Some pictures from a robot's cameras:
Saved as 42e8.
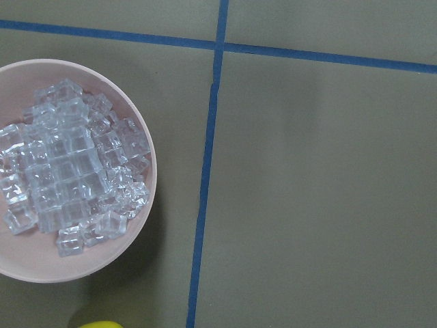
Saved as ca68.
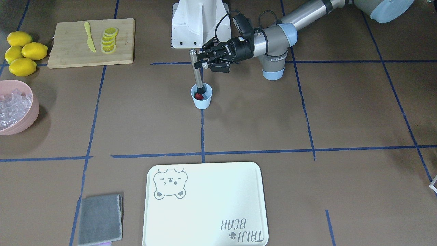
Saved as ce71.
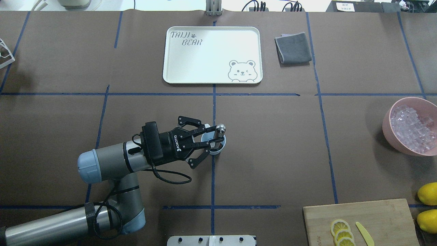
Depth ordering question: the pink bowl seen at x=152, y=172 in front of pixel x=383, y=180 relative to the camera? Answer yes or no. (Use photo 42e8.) Yes
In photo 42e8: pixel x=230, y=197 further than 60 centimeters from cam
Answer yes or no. No
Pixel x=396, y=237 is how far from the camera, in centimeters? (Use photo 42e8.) 38.6
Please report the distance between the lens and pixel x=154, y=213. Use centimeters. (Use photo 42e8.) 38.2
